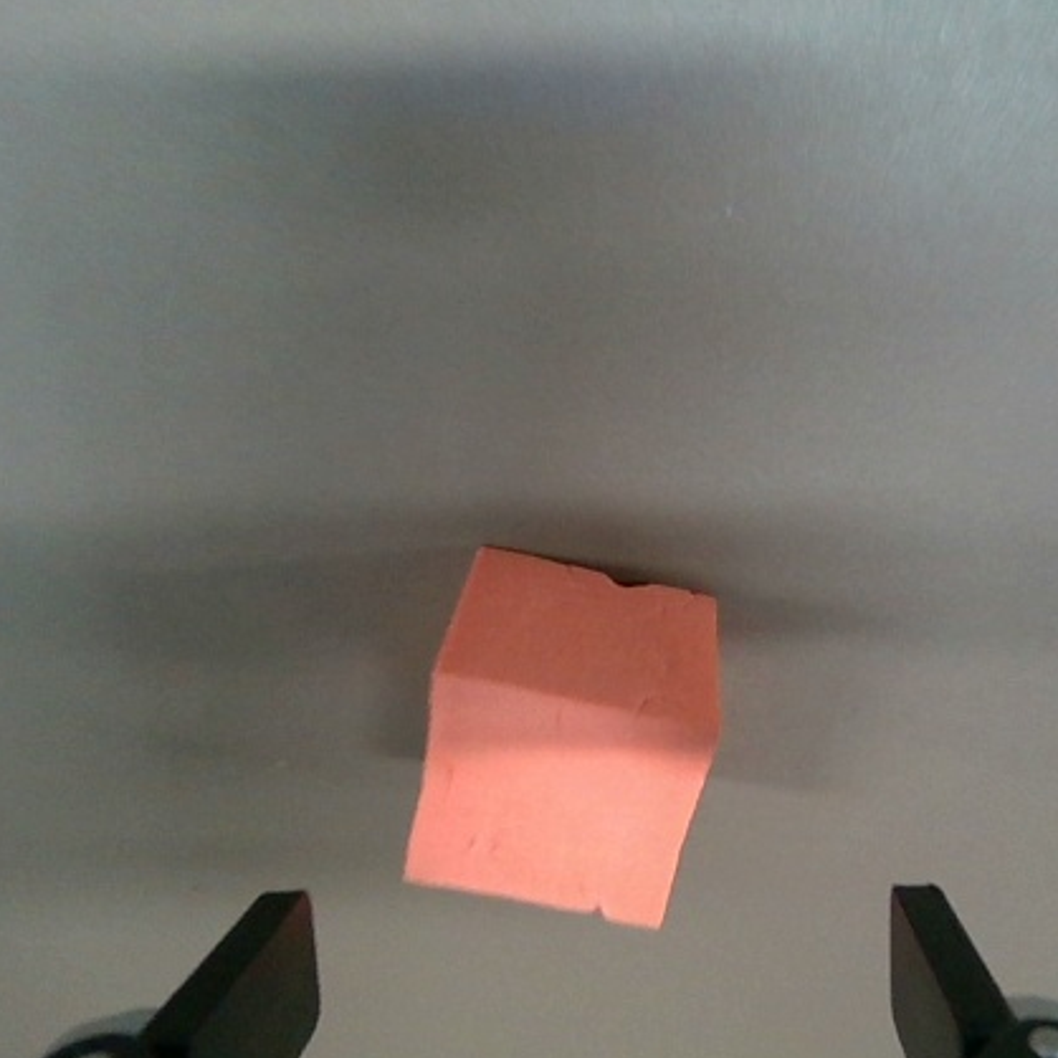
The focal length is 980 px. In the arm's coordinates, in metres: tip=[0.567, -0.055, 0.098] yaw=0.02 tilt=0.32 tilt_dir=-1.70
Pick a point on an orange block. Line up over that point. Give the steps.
Orange block: at (575, 684)
Where the gripper would land: (627, 732)
Gap right in the picture ≈ -0.012 m
Gap up in the picture ≈ 0.007 m
Picture right, in the arm's axes = (cos(yaw), sin(yaw)) = (cos(0.02), sin(0.02)) = (1.000, 0.020)
Picture up, in the arm's axes = (-sin(yaw), cos(yaw)) = (-0.020, 1.000)
Move = gap right × picture right + gap up × picture up = -0.012 × (1.000, 0.020) + 0.007 × (-0.020, 1.000) = (-0.012, 0.007) m
New position = tip + move = (0.567, -0.055) + (-0.012, 0.007) = (0.555, -0.048) m
Length of the move = √((-0.012)² + 0.007²) = 0.014 m
Lined up before the move (within 0.02 m)? 0.014 < 0.02, so yes
